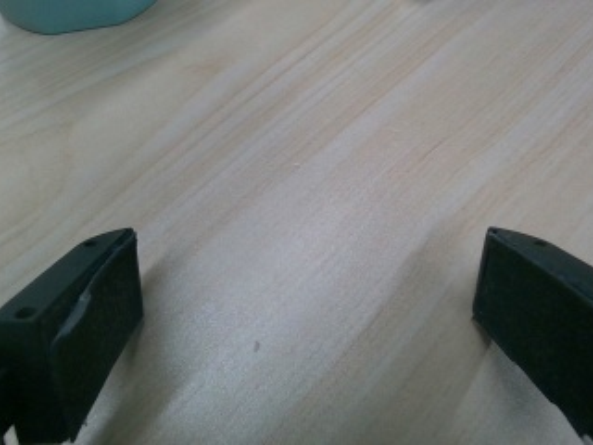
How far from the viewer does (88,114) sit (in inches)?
5.02

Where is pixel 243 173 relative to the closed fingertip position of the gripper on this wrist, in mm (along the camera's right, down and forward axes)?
(-18, -22, 7)

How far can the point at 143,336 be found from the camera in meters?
0.10

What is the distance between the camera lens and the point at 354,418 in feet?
0.30

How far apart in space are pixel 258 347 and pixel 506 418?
0.06 m

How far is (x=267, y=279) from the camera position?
4.17 inches

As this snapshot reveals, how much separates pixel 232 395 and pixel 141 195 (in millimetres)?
61

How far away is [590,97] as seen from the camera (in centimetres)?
14.4

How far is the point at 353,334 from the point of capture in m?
0.10

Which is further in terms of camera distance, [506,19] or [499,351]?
[506,19]

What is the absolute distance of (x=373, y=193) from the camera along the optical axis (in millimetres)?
121

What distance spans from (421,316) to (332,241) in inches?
1.16

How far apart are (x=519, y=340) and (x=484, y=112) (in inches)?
3.37

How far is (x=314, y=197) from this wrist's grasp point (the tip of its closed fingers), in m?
0.02

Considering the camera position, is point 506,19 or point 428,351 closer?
point 428,351

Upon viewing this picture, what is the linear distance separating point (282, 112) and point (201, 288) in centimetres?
6.5

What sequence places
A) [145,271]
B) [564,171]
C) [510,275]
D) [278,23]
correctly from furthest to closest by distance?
1. [278,23]
2. [564,171]
3. [145,271]
4. [510,275]

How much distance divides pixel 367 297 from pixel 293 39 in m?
0.10

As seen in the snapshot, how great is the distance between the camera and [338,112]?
0.442 feet

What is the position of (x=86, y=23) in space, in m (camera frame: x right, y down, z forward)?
(-0.078, -0.074, 0.144)

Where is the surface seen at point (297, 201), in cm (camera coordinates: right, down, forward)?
(0.0, -0.6, 11.8)

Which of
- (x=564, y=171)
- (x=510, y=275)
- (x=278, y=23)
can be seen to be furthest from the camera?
(x=278, y=23)

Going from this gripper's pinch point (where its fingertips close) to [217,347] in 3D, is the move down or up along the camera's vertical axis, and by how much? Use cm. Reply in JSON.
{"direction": "down", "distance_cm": 2.3}

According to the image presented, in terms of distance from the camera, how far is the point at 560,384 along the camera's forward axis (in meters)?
0.07

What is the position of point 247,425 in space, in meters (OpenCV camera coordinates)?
(-0.011, 0.045, 0.089)

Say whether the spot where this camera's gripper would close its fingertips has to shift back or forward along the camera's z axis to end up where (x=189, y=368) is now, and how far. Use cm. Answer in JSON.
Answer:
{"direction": "back", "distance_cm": 2.0}

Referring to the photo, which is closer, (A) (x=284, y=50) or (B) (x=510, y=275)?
(B) (x=510, y=275)
